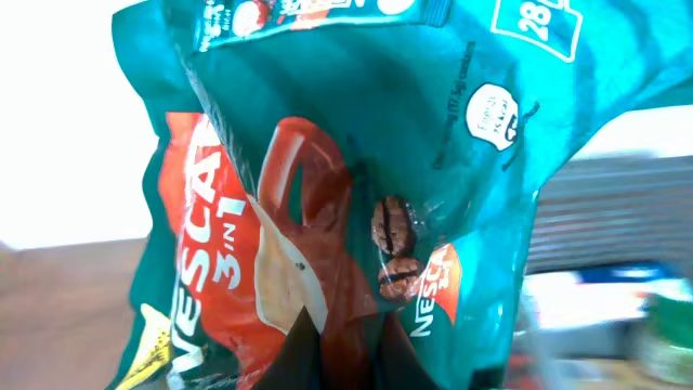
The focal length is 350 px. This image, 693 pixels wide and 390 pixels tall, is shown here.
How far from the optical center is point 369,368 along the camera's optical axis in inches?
2.86

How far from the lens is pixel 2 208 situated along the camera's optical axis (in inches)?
20.13

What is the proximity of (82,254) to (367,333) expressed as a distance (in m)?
0.680

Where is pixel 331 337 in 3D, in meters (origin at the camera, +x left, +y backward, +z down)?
(0.004, -0.074, 0.030)

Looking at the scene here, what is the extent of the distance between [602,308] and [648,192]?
18.4cm

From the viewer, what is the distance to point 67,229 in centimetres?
57.2

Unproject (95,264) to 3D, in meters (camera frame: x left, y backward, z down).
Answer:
(0.415, -0.570, 0.113)

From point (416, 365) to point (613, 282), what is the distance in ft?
1.891

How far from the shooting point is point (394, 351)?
0.065 m

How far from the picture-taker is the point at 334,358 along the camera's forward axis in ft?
0.238

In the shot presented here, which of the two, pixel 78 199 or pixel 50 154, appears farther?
pixel 78 199

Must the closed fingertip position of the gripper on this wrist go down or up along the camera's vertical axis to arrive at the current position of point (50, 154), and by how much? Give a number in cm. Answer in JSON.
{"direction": "up", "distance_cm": 8.7}

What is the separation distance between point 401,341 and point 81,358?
0.605 m

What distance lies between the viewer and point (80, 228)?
0.574 metres

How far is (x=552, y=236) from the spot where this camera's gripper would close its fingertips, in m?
0.514

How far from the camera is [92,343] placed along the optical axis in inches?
19.68

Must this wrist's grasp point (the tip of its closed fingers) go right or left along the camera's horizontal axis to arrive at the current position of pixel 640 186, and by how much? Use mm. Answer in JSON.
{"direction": "right", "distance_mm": 430}

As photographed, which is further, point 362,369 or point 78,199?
point 78,199

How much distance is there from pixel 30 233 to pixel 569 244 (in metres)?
0.840

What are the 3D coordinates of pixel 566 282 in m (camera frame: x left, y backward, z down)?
(-0.311, -0.498, 0.123)

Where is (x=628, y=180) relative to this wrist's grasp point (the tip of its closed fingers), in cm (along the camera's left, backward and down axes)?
(-41.5, -42.0, -5.7)

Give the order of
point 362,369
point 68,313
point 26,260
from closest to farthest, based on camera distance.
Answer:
point 362,369, point 68,313, point 26,260

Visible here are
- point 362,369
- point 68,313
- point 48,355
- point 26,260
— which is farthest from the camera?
point 26,260

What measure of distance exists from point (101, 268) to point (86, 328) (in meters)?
0.097

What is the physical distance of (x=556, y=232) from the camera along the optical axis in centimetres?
51.3

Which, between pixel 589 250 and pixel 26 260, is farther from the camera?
pixel 26 260

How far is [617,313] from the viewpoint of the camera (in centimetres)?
48.0
